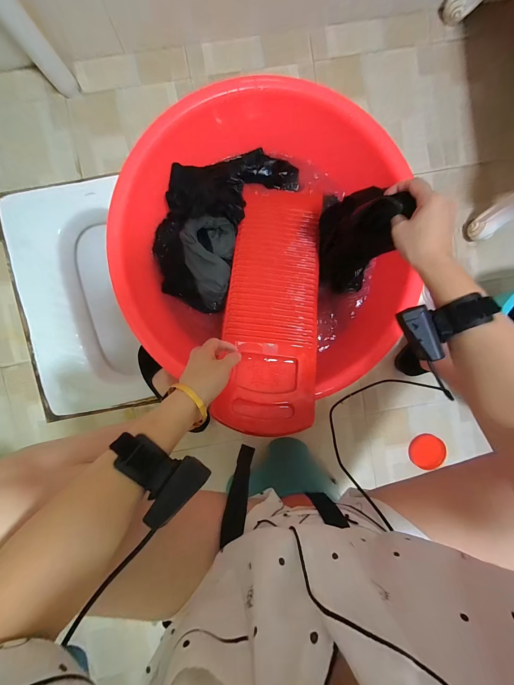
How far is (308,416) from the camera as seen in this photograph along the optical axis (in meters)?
0.503

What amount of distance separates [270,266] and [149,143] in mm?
306

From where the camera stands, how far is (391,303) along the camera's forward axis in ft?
2.033

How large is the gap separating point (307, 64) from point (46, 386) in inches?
40.63

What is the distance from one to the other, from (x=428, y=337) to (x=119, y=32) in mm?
893

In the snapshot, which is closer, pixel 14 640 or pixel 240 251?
pixel 14 640

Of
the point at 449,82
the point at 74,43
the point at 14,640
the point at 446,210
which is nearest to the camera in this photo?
the point at 14,640

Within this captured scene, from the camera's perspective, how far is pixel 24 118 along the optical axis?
639 millimetres

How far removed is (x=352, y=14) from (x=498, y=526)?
106.0 cm

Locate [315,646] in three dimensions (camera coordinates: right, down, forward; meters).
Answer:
(0.037, 0.191, 0.174)

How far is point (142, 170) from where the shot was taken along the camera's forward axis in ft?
1.619

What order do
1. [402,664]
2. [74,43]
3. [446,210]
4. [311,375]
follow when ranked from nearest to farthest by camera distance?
[402,664] → [446,210] → [311,375] → [74,43]

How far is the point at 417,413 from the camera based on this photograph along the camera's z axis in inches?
30.38

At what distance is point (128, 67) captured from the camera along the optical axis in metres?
0.638

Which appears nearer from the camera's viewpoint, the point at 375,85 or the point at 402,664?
the point at 402,664

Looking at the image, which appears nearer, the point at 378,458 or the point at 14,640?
the point at 14,640

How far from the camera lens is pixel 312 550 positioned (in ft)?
0.779

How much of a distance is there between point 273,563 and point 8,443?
2.527 feet

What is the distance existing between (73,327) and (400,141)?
0.960m

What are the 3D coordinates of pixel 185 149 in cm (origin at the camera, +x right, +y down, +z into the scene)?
(-14.0, -38.0, 54.2)

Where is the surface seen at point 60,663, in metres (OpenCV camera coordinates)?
(-0.136, 0.222, 0.192)

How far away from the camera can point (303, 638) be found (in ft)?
0.594

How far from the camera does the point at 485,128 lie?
2.832 ft
